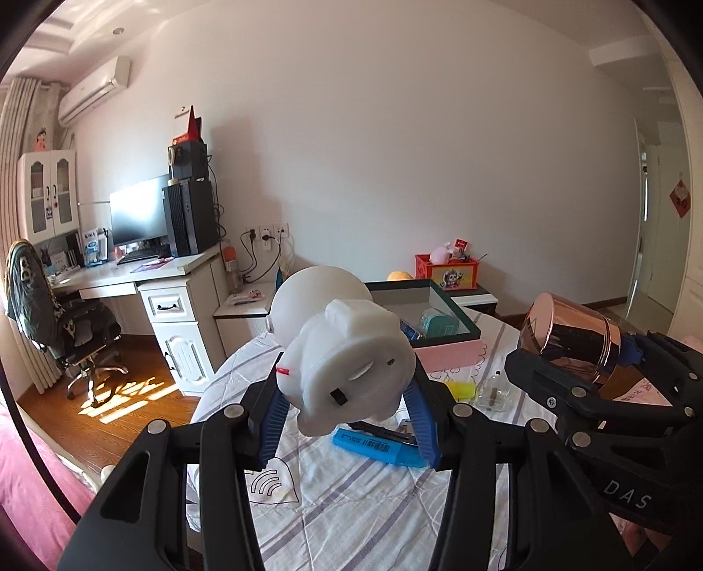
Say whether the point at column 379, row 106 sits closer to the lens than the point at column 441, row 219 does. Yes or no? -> yes
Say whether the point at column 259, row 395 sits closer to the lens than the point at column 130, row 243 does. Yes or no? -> yes
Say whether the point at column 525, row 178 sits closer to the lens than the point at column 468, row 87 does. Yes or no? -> no
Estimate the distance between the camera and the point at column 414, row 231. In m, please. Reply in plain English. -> The point at column 414, row 231 appears at a camera distance of 1.50 m.
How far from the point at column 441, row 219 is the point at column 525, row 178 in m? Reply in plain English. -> The point at column 441, row 219 lies at a distance from the point at column 525, row 178 of about 0.71 m.
